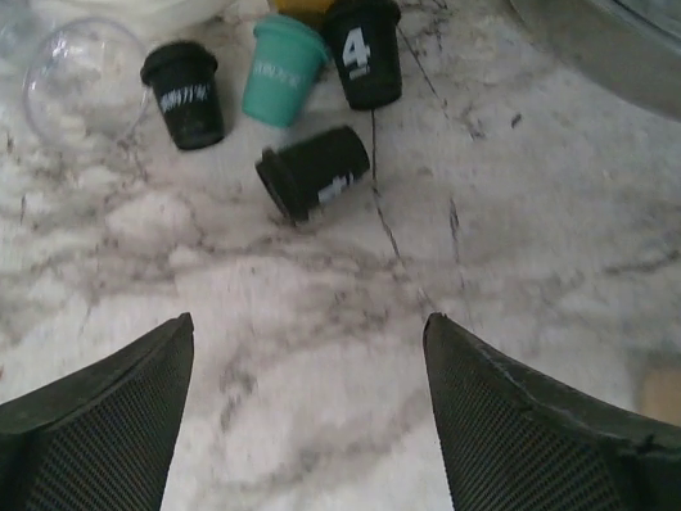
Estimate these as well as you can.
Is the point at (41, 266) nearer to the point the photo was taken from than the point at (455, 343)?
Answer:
No
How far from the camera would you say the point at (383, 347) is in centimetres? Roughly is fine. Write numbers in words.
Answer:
Twenty-two centimetres
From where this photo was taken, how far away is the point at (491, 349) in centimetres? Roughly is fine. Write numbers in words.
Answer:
Twelve centimetres
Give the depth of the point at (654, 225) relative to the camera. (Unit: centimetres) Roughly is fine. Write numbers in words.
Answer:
Twenty-two centimetres
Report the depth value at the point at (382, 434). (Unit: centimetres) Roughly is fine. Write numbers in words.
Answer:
Twenty-two centimetres
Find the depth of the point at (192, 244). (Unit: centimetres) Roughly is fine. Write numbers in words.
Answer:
Twenty-four centimetres
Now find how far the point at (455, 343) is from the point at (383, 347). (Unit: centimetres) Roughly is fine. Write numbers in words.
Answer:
Eleven centimetres
